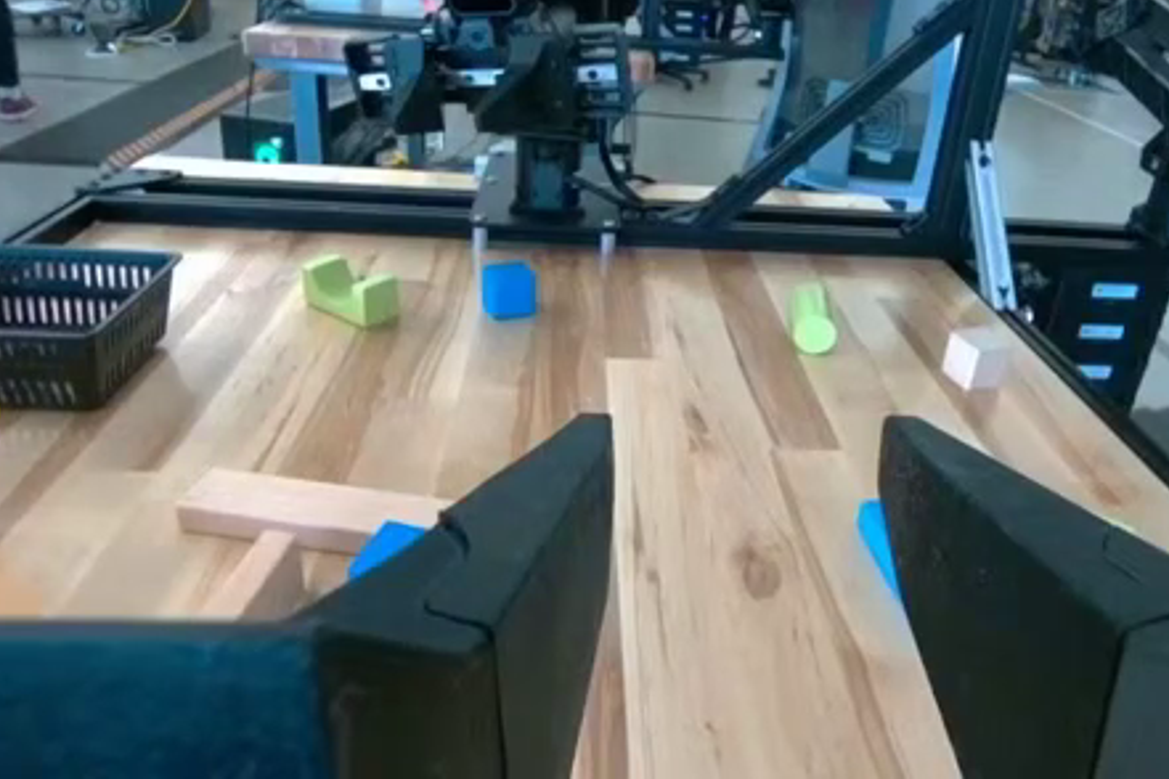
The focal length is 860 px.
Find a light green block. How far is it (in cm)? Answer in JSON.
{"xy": [364, 303], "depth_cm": 56.7}
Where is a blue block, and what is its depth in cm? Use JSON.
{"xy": [510, 279], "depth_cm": 60.2}
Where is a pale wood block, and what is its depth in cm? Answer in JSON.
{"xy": [239, 502], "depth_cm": 38.8}
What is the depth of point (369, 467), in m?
0.440
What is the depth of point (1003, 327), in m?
0.667
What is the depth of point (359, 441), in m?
0.460
